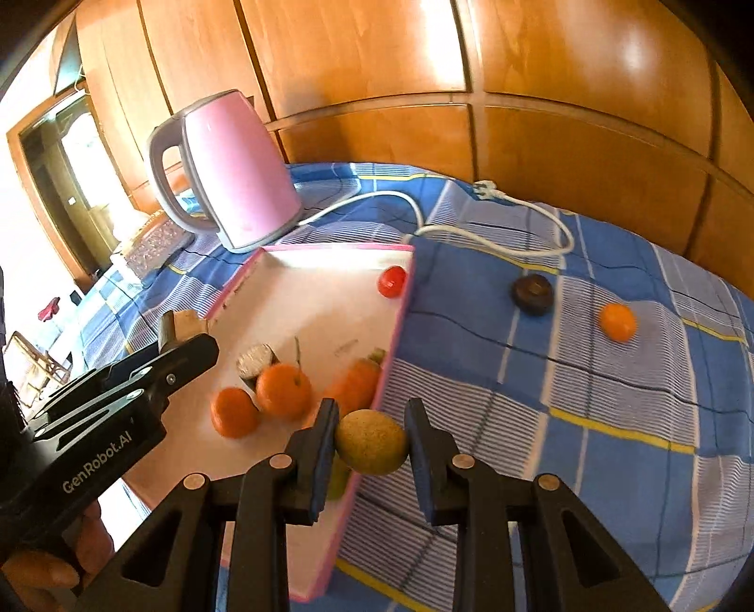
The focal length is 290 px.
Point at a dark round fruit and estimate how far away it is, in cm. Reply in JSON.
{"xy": [533, 293], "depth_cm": 22.2}
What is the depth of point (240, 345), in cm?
25.9
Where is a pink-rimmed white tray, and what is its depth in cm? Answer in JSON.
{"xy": [329, 301], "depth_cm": 27.7}
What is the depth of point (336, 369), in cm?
22.5
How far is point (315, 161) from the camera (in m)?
0.481
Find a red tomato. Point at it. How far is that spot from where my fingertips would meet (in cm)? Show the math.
Where the fingertips would meet: at (373, 408), depth ≈ 12.9 cm
Red tomato: at (392, 281), depth ≈ 25.0 cm
Ahead = object depth - fingertip depth = 25.0 - 12.9 = 12.1 cm
Right of the fingertips ≈ 1.8 cm
Down from the fingertips ≈ -7.8 cm
Distance = √(ahead² + right² + down²) = √(12.1² + 1.8² + (-7.8)²) = 14.5 cm
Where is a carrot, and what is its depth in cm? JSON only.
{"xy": [356, 382], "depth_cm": 18.4}
